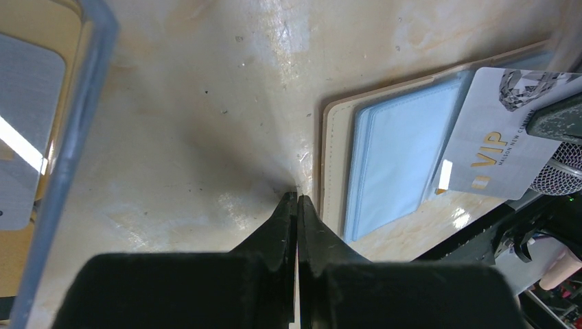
Question: Which object, the point at (117, 236) or the point at (365, 143), has more distance to the camera?
Answer: the point at (365, 143)

Question: What distance is the point at (143, 121) from the camera at? Answer in inches.
Answer: around 3.8 in

Question: Could you estimate how far the point at (235, 191) is from the camera? Answer in inches.
Answer: around 5.2 in

